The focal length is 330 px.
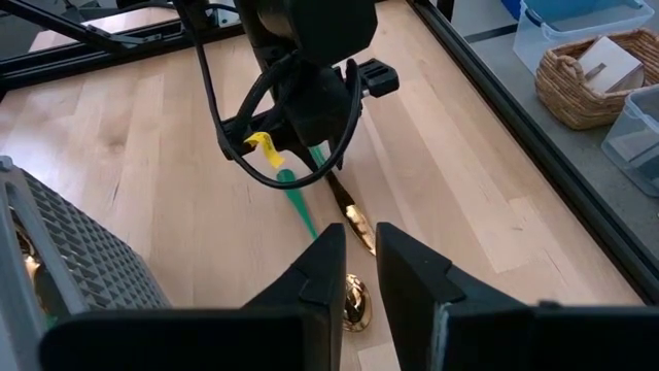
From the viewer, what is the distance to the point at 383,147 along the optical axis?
1.333 ft

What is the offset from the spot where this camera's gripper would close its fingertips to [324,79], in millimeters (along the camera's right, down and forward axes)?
(-13, -101, 157)

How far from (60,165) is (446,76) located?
54.2cm

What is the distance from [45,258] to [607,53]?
181.5 cm

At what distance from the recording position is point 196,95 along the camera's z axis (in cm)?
50.5

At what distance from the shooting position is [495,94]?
41.7cm

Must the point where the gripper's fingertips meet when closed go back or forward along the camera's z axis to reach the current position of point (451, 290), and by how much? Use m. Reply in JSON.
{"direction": "back", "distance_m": 0.045}

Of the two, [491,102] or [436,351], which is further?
[491,102]

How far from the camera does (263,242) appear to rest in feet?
1.154

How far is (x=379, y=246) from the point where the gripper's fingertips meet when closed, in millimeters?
12

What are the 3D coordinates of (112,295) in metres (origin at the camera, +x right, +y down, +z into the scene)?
(-0.137, 0.071, 0.213)

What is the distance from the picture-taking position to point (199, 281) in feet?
1.098

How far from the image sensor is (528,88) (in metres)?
1.580

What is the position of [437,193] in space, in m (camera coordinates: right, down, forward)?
(0.118, 0.010, 0.362)

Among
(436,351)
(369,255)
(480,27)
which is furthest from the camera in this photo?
(480,27)

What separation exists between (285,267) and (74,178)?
31.8cm

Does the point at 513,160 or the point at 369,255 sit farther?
the point at 513,160

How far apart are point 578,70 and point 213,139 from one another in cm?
145.8

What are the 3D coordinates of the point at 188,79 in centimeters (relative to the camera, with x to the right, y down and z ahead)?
(-21.9, -16.5, 52.9)

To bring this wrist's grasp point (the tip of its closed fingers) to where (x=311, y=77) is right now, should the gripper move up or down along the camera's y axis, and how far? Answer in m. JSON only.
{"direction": "up", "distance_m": 0.104}

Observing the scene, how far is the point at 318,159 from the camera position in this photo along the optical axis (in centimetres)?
36.3

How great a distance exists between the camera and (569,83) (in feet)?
4.324

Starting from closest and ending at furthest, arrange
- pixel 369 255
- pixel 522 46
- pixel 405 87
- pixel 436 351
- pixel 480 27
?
1. pixel 436 351
2. pixel 369 255
3. pixel 405 87
4. pixel 522 46
5. pixel 480 27

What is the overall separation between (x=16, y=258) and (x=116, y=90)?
468mm

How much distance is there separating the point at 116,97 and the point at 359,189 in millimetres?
422

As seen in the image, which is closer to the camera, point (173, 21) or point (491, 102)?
point (491, 102)

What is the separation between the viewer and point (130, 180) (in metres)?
0.421
